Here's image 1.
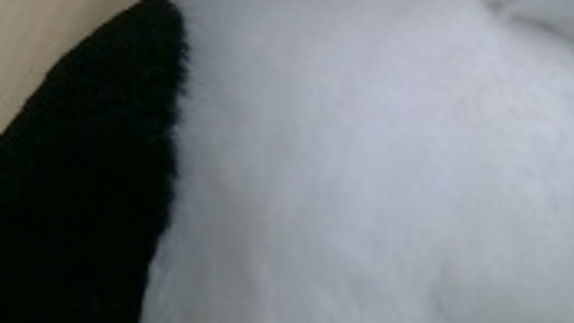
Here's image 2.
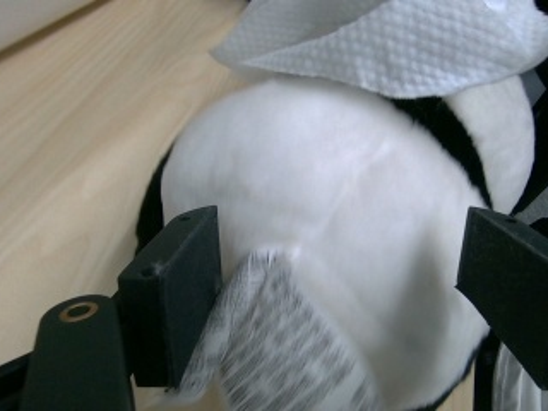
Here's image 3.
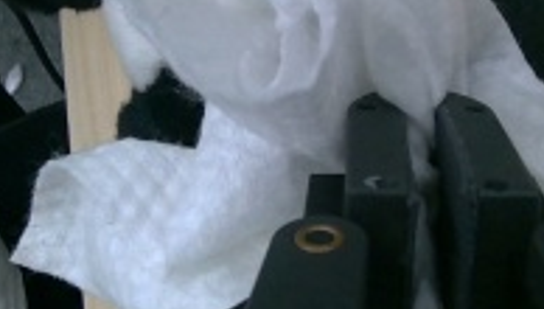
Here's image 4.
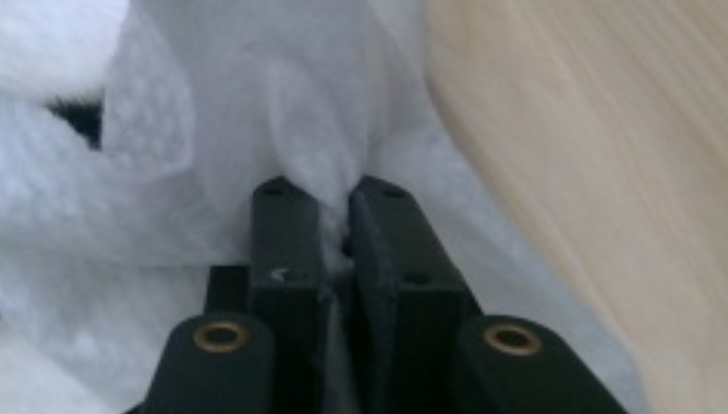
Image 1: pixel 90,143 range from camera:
105 mm
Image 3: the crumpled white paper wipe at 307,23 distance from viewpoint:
98 mm
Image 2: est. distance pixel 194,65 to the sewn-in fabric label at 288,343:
235 mm
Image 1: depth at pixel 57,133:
109 mm
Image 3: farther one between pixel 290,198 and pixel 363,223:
pixel 290,198
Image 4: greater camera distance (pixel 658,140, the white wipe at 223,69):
pixel 658,140
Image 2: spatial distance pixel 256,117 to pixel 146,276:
88 mm
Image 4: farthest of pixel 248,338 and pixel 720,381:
pixel 720,381
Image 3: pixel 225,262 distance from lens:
117 mm
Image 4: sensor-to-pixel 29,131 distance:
89 mm
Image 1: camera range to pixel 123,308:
95 mm
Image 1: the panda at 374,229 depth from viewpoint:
93 mm
